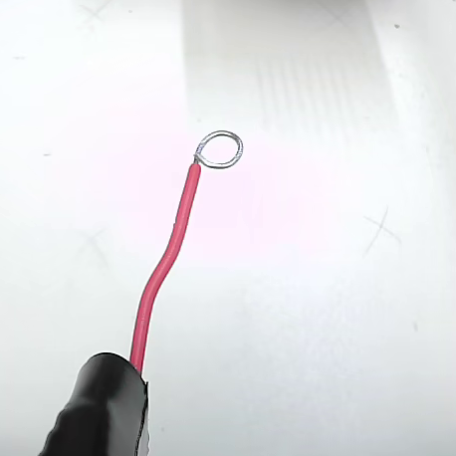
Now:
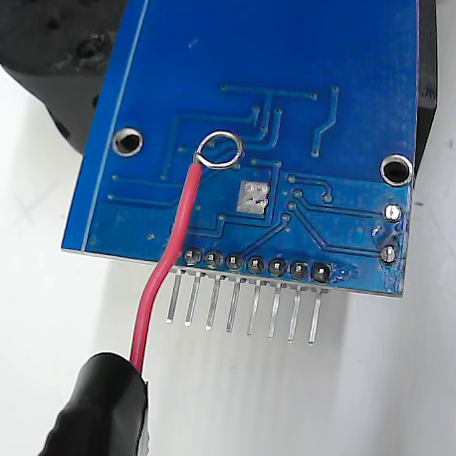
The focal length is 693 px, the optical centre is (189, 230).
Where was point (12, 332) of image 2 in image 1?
[99, 94]
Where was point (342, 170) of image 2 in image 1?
out of view
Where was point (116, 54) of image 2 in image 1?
out of view
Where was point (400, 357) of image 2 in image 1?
[427, 72]
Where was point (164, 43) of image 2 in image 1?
out of view
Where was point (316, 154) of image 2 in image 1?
out of view
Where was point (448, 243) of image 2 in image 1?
[430, 9]
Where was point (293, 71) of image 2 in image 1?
out of view
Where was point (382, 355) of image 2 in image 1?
[414, 71]
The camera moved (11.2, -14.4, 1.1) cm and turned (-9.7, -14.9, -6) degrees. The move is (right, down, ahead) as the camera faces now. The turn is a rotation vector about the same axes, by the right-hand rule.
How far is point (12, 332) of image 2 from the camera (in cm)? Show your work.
Match in image 1: (99, 94)
Lens distortion: too large to triangulate
Depth by eye ≈ 25.8 cm
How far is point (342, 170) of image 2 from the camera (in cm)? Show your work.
Match in image 1: out of view, so can't triangulate
Depth by eye ≈ 16.6 cm
